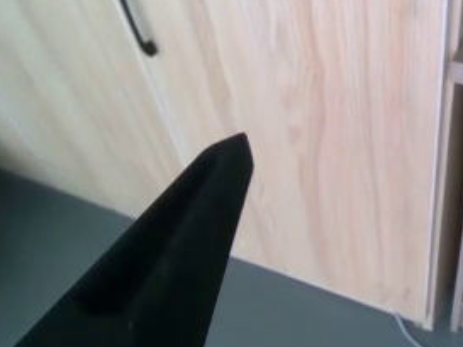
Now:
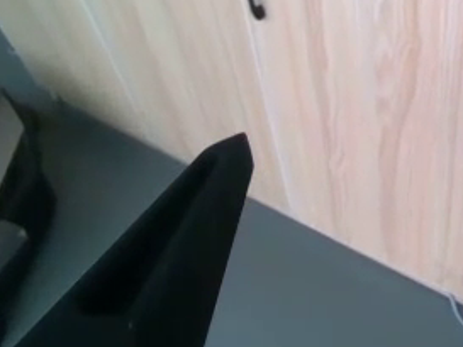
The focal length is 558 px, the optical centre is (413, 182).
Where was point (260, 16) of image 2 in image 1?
[151, 51]
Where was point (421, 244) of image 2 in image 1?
[357, 267]
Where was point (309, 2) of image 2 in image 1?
[201, 34]
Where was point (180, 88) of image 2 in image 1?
[81, 132]
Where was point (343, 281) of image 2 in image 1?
[283, 312]
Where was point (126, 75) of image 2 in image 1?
[20, 122]
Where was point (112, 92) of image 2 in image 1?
[9, 140]
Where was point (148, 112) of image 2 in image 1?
[52, 158]
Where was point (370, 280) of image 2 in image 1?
[312, 307]
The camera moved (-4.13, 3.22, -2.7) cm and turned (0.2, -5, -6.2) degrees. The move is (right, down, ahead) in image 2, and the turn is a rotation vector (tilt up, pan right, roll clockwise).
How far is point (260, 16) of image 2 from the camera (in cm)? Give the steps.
Match in image 1: (151, 51)
Lens distortion: small
Corrected for the turn = (151, 51) rotated by (-0.2, 5, 6.2) degrees = (223, 34)
Parallax in x = 223 - 260 = -37 px
Pixels from centre = 223 - 413 = -190 px
Depth = (focal length * move right - pixels from centre * move ahead) / parallax = (558 * (-4.13) - (-190) * (-2.7)) / (-37) = (-2304.54 - 513) / (-37) = -2817.54 / (-37) = 76.1 cm
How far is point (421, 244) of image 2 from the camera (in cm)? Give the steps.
Match in image 1: (357, 267)
Lens distortion: small
Corrected for the turn = (357, 267) rotated by (-0.2, 5, 6.2) degrees = (397, 265)
Parallax in x = 397 - 421 = -24 px
Pixels from centre = 397 - 413 = -16 px
Depth = (focal length * move right - pixels from centre * move ahead) / parallax = (558 * (-4.13) - (-16) * (-2.7)) / (-24) = (-2304.54 - 43.2) / (-24) = -2347.74 / (-24) = 97.8 cm
